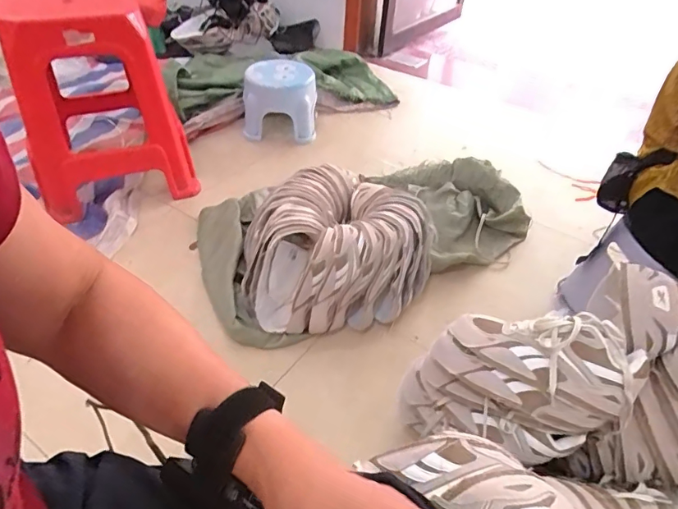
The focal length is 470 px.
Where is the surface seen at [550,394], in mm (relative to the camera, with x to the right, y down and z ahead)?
(258, 171, 569)

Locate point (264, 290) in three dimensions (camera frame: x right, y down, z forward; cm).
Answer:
(-15.0, 7.2, 93.8)

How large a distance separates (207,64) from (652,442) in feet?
5.710

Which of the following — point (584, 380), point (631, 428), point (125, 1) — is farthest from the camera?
point (125, 1)

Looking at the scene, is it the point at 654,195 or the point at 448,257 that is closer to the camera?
the point at 654,195

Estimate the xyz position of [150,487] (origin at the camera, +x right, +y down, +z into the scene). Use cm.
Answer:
(-14.5, 17.9, 35.7)

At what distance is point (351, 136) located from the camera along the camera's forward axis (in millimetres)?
1547

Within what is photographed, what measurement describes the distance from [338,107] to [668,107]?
974mm

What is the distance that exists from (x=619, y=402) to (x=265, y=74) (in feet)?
3.943

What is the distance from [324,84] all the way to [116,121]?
0.676 m

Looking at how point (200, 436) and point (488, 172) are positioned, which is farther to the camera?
point (488, 172)

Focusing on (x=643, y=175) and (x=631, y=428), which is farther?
(x=643, y=175)

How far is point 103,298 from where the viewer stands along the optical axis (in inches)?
12.22

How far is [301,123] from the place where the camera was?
140.2 cm

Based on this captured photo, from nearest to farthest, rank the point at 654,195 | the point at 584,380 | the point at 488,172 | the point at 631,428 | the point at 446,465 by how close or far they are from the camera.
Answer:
the point at 446,465 → the point at 584,380 → the point at 631,428 → the point at 654,195 → the point at 488,172

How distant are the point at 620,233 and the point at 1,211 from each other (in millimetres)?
1013

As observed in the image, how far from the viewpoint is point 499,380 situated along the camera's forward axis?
1.988 feet

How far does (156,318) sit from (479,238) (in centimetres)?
104.3

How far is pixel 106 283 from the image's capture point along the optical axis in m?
0.314

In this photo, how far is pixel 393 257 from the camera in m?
0.952

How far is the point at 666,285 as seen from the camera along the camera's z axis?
619 mm

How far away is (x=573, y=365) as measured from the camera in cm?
56.7

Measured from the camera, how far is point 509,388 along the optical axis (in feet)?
1.954
